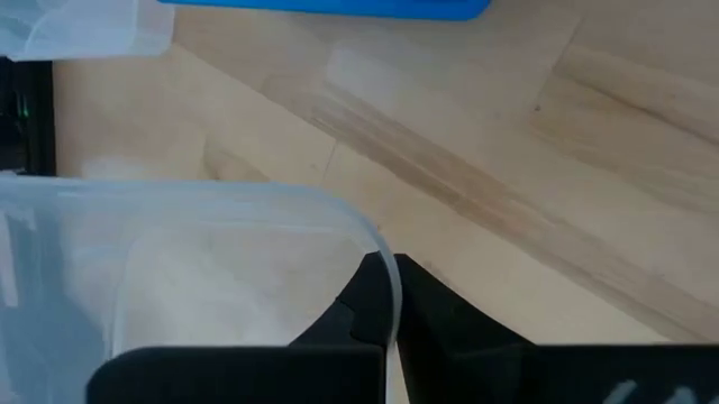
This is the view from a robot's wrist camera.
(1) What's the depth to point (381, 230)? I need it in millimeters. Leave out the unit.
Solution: 200
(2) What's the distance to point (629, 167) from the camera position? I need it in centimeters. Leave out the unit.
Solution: 13.6
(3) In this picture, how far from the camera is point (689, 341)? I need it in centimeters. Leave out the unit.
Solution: 14.2
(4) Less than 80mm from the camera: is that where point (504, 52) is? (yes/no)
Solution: No
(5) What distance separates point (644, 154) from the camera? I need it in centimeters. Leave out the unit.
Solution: 13.3
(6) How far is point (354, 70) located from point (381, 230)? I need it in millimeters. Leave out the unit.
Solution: 85
